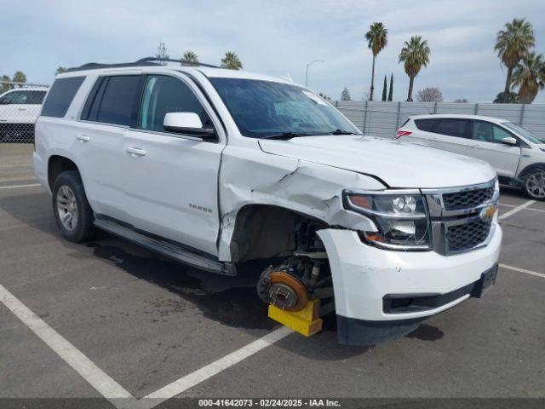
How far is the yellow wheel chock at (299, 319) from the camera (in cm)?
330.3
